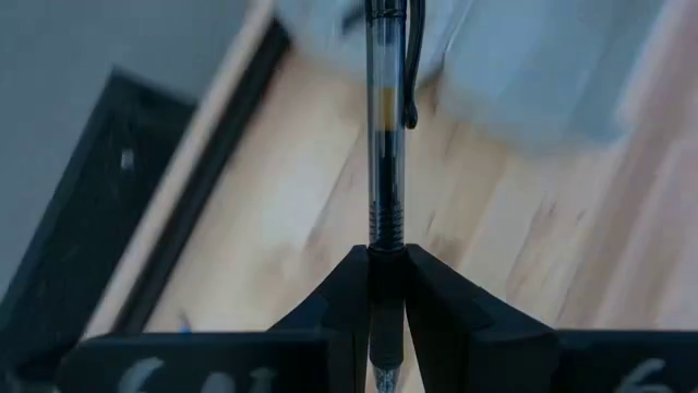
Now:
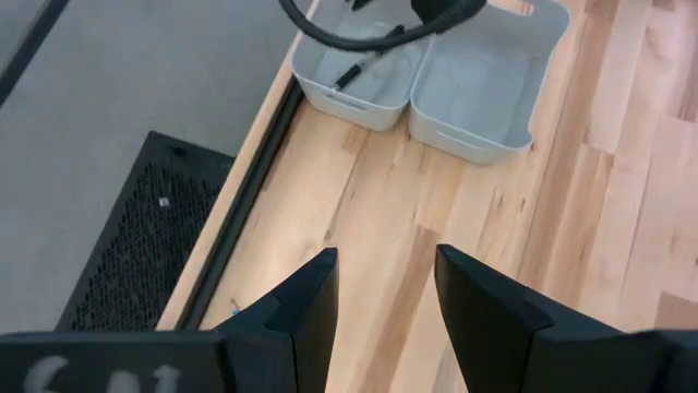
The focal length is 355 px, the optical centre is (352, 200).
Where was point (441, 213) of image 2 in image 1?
[468, 220]
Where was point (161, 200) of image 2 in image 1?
[125, 158]
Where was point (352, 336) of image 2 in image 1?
hidden
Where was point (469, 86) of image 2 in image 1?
[526, 43]
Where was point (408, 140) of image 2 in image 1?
[433, 111]
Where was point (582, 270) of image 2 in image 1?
[651, 313]
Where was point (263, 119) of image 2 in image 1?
[232, 69]
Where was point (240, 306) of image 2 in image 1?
[189, 324]
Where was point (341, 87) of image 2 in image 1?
[346, 31]
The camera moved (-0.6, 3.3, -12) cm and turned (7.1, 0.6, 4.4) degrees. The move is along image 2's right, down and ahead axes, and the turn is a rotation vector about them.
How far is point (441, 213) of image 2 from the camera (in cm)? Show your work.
In image 1: (468, 220)
Lens distortion: small
Corrected for the turn = (468, 220) rotated by (-7.1, -0.6, -4.4) degrees = (468, 256)
Parallax in y = 256 - 213 = 43 px
Pixels from centre = 256 - 200 = 56 px
Depth = (focal length · move down - pixels from centre · move ahead) / parallax = (355 · 3.3 - 56 · (-12)) / 43 = (1171.5 - (-672)) / 43 = 1843.5 / 43 = 42.9 cm
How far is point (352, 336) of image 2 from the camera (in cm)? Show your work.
In image 1: hidden, so can't triangulate
Depth by eye ≈ 40.2 cm
